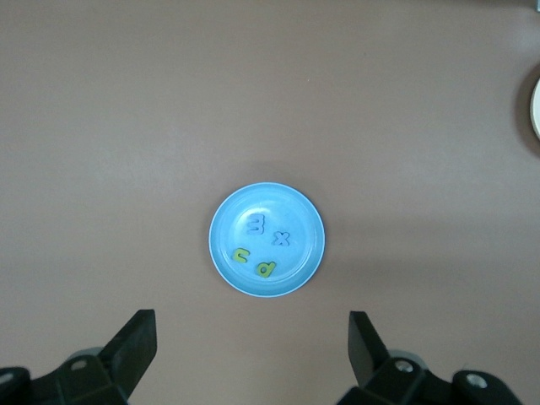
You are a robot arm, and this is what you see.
Give me the depth of the blue plate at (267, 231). Reply in plain English. Answer: The blue plate sits about 585 mm away.
Is the gripper lined up with the blue plate to within 10 mm? Answer: nope
